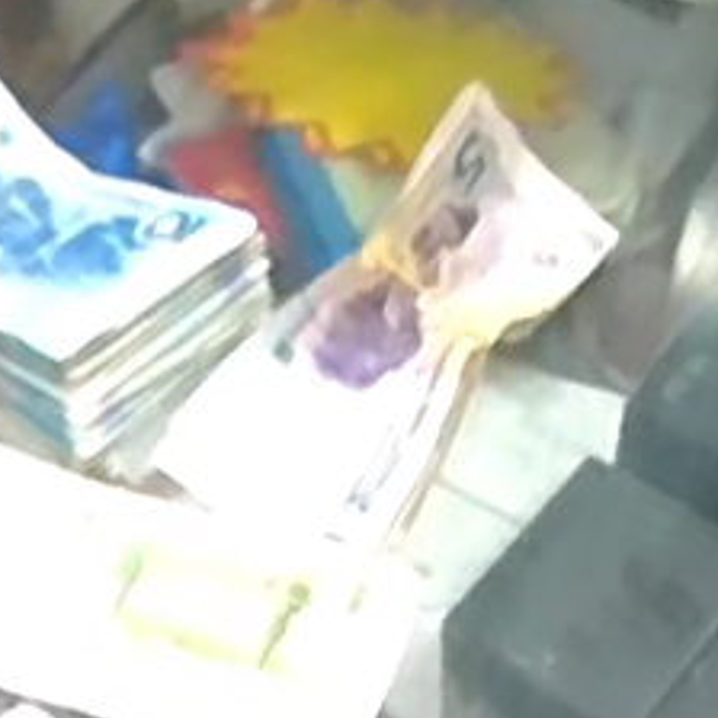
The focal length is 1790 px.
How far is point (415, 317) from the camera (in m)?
0.45
